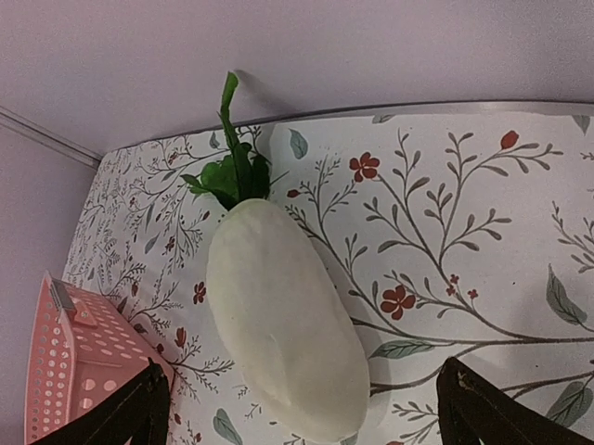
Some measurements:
Input: At what distance from the camera does the surface at <401, 126> appear, in cm? Digits only.
Output: 16.5
Input: Determine whether the surface at <445, 385> is located at a distance greater than 5 cm from the camera.
Output: Yes.
Input: The surface at <219, 162> or the surface at <514, 92>: which one is nearer the camera?
Output: surface at <514, 92>
Input: Is the surface at <370, 73> more in the foreground than the surface at <170, 130>?
Output: Yes.
